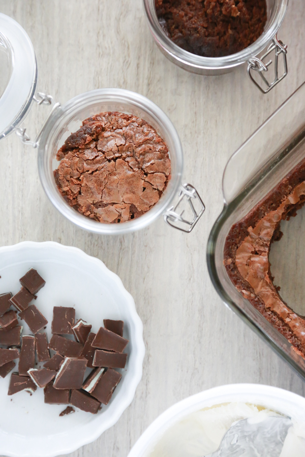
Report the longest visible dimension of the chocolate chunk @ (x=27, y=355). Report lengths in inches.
close to 1.0 in
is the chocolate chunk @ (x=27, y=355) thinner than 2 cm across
Yep
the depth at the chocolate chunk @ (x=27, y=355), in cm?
Depth: 34.9 cm.
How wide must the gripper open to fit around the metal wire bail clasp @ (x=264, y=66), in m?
The metal wire bail clasp @ (x=264, y=66): about 0.032 m.
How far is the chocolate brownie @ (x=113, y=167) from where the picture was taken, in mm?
Its depth is about 320 mm.
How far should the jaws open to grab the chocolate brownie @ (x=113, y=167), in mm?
Best guess: 69 mm.
